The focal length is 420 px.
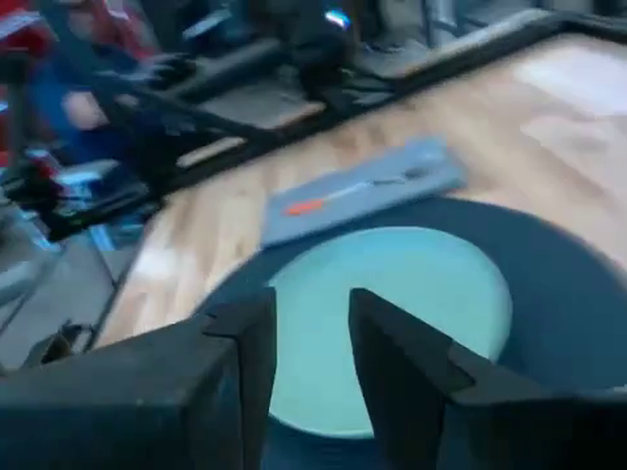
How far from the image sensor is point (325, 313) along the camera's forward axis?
35.1cm

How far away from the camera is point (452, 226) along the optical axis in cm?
39.6

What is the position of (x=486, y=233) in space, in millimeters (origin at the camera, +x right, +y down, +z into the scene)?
(146, -2, 372)

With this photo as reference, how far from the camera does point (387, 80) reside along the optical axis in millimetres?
745

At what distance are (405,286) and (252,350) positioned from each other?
0.29 m

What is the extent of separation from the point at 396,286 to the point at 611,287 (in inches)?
5.49

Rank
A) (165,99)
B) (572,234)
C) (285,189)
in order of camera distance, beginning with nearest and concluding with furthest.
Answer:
(572,234) → (285,189) → (165,99)

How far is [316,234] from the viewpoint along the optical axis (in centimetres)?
46.9

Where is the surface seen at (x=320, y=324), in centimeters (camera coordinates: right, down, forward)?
(0.5, 7.2, 34.3)

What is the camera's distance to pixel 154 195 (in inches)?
30.92

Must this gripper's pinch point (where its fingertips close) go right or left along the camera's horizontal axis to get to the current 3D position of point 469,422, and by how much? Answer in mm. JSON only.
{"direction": "right", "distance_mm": 18}

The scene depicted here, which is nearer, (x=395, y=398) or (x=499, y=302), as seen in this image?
(x=395, y=398)

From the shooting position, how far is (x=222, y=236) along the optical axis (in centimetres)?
55.4

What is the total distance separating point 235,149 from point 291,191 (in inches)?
10.01

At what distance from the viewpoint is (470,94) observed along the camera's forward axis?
63.3 centimetres

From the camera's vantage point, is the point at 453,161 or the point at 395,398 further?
the point at 453,161

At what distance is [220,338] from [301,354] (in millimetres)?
264

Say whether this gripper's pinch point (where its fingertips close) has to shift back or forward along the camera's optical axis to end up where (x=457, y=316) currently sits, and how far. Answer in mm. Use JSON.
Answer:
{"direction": "forward", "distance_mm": 194}

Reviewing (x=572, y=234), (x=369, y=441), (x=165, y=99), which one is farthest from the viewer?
(x=165, y=99)

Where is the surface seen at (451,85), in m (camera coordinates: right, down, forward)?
(0.218, -0.238, 0.692)

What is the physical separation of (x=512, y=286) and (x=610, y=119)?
248 millimetres

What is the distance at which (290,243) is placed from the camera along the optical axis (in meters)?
0.47

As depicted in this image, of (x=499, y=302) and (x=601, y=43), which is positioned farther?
(x=601, y=43)

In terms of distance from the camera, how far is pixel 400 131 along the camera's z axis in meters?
0.62

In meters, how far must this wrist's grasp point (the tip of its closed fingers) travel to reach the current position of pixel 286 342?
0.24

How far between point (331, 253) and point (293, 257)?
0.247ft

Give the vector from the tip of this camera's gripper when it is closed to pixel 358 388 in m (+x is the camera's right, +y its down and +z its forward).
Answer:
(0.028, 0.083, 0.175)
